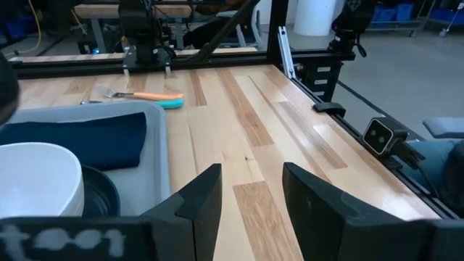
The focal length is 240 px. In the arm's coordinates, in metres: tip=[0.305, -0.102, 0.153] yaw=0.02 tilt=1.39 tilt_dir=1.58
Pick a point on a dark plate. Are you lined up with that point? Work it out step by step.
Dark plate: at (102, 205)
Where the gripper would land if lowered vertically: below the picture
Gap right in the picture ≈ -0.154 m
Gap up in the picture ≈ 0.102 m
Picture right, in the arm's axes = (cos(yaw), sin(yaw)) = (cos(0.02), sin(0.02)) = (1.000, 0.020)
Picture up, in the arm's axes = (-sin(yaw), cos(yaw)) = (-0.020, 1.000)
Move = gap right · picture right + gap up · picture up = -0.154 · (1.000, 0.020) + 0.102 · (-0.020, 1.000) = (-0.156, 0.099) m
Goal = tip + move = (0.305, -0.102) + (-0.156, 0.099) = (0.149, -0.003) m
Length of the move = √((-0.156)² + 0.099²) = 0.185 m
Lined up (within 0.02 m)? 0.185 ≥ 0.02, so no
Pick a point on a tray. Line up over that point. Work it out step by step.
Tray: at (141, 182)
Where the gripper would land if lowered vertically: below the picture
Gap right in the picture ≈ -0.129 m
Gap up in the picture ≈ 0.153 m
Picture right, in the arm's axes = (cos(yaw), sin(yaw)) = (cos(0.02), sin(0.02)) = (1.000, 0.020)
Picture up, in the arm's axes = (-sin(yaw), cos(yaw)) = (-0.020, 1.000)
Move = gap right · picture right + gap up · picture up = -0.129 · (1.000, 0.020) + 0.153 · (-0.020, 1.000) = (-0.132, 0.150) m
Goal = tip + move = (0.305, -0.102) + (-0.132, 0.150) = (0.173, 0.048) m
Length of the move = √((-0.132)² + 0.150²) = 0.200 m
Lined up before the move (within 0.02 m)? 0.200 ≥ 0.02, so no
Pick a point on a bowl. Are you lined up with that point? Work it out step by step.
Bowl: at (40, 172)
Where the gripper would land if lowered vertically: below the picture
Gap right in the picture ≈ -0.208 m
Gap up in the picture ≈ 0.104 m
Picture right, in the arm's axes = (cos(yaw), sin(yaw)) = (cos(0.02), sin(0.02)) = (1.000, 0.020)
Picture up, in the arm's axes = (-sin(yaw), cos(yaw)) = (-0.020, 1.000)
Move = gap right · picture right + gap up · picture up = -0.208 · (1.000, 0.020) + 0.104 · (-0.020, 1.000) = (-0.210, 0.100) m
Goal = tip + move = (0.305, -0.102) + (-0.210, 0.100) = (0.095, -0.002) m
Length of the move = √((-0.210)² + 0.100²) = 0.233 m
Lined up (within 0.02 m)? 0.233 ≥ 0.02, so no
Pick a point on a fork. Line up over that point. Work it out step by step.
Fork: at (163, 98)
Where the gripper would land if lowered vertically: below the picture
Gap right in the picture ≈ -0.154 m
Gap up in the picture ≈ 0.383 m
Picture right, in the arm's axes = (cos(yaw), sin(yaw)) = (cos(0.02), sin(0.02)) = (1.000, 0.020)
Picture up, in the arm's axes = (-sin(yaw), cos(yaw)) = (-0.020, 1.000)
Move = gap right · picture right + gap up · picture up = -0.154 · (1.000, 0.020) + 0.383 · (-0.020, 1.000) = (-0.162, 0.380) m
Goal = tip + move = (0.305, -0.102) + (-0.162, 0.380) = (0.143, 0.278) m
Length of the move = √((-0.162)² + 0.380²) = 0.413 m
Lined up before the move (within 0.02 m)? 0.413 ≥ 0.02, so no
